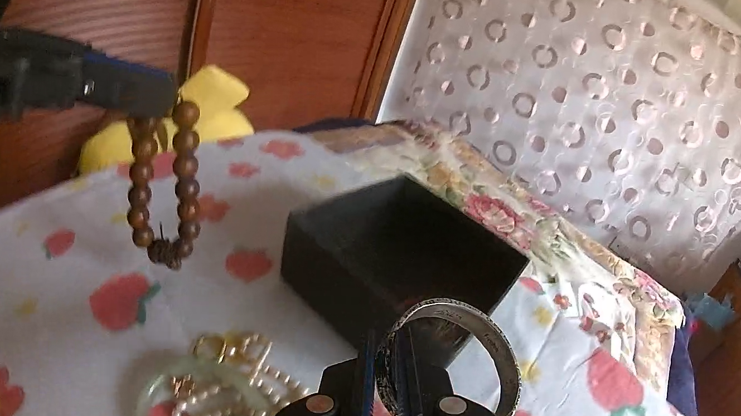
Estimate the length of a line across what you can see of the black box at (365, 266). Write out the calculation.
Real size ~ 15.3 cm
Endpoints: (292, 287), (491, 231)
Size in the image = sqrt((491 - 292)**2 + (287 - 231)**2) = 207 px
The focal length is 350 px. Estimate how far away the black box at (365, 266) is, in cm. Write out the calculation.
Distance = focal length * real size / size in the image = 350 * 15.3 / 207 = 25.9 cm
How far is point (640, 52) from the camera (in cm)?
119.5
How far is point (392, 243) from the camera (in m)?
0.297
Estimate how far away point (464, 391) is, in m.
0.207
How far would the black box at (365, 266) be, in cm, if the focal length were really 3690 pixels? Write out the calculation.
Distance = focal length * real size / size in the image = 3690 * 15.3 / 207 = 272.7 cm
